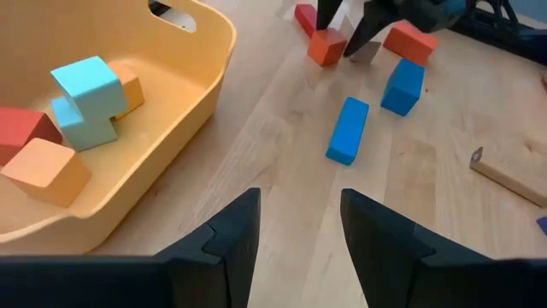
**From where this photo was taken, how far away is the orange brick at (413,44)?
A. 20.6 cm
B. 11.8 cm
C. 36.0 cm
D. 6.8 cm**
C.

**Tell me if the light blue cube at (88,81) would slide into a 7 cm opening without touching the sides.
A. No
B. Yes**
B.

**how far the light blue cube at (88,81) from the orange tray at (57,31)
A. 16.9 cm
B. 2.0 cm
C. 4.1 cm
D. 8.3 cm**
D.

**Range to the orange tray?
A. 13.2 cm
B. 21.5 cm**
B.

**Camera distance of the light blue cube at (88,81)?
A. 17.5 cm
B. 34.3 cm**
A.

